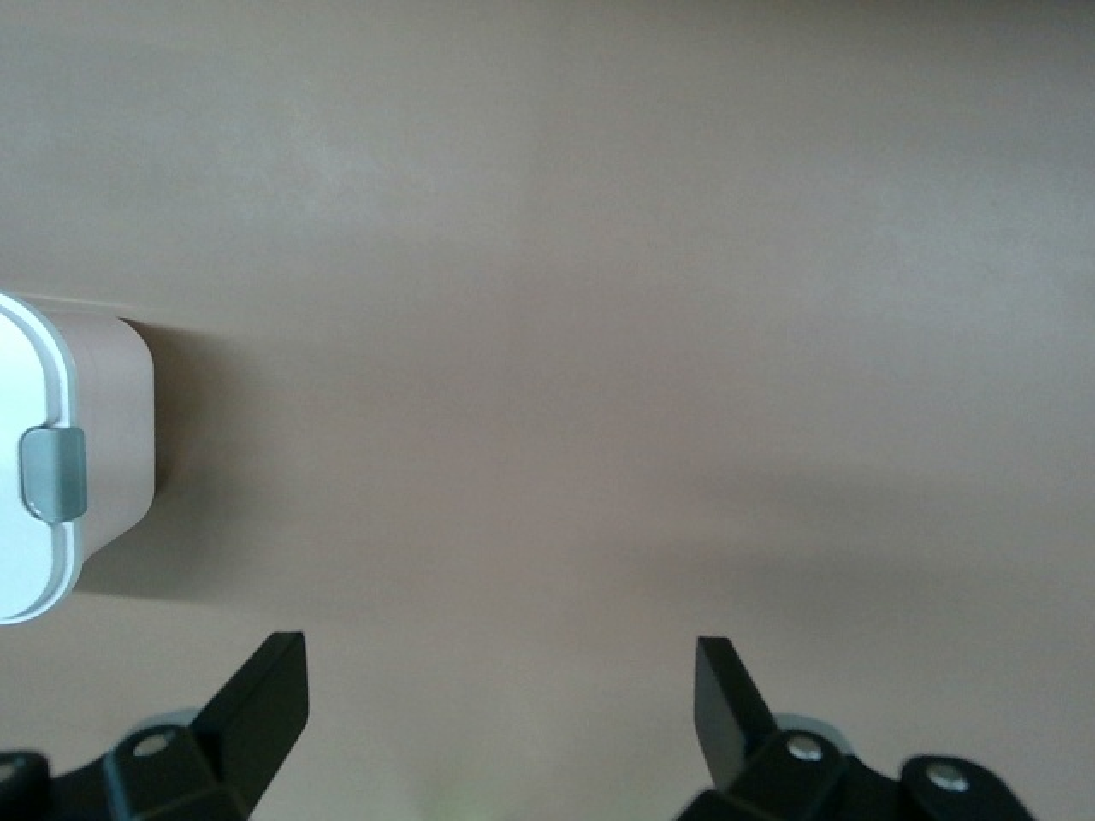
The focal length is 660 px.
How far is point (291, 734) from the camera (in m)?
0.150
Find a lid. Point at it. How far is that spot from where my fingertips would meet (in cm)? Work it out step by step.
Where the fingertips would meet: pixel (508, 654), depth ≈ 16.4 cm
Lid: pixel (43, 471), depth ≈ 43.2 cm
Ahead = object depth - fingertip depth = 43.2 - 16.4 = 26.8 cm
Right of the fingertips ≈ -32.4 cm
Down from the fingertips ≈ -2.2 cm
Straight-line distance = √(ahead² + right² + down²) = √(26.8² + (-32.4)² + (-2.2)²) = 42.1 cm
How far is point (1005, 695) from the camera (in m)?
0.626
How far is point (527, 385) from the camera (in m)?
0.584
